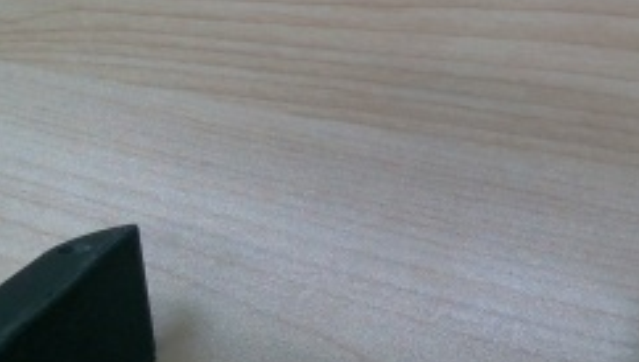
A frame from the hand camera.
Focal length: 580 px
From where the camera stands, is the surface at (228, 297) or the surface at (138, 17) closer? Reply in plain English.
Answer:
the surface at (228, 297)
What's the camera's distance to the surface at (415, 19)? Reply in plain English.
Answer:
Roughly 132 mm.
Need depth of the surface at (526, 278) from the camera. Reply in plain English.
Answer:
I'd estimate 100 mm.
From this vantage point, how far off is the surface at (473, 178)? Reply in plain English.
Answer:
The camera is 111 mm from the surface at (473, 178).
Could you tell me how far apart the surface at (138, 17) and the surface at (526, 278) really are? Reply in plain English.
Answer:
roughly 104 mm
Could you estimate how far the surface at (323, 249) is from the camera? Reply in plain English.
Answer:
It's 107 mm away.
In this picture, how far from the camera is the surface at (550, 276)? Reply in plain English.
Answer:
Approximately 100 mm.
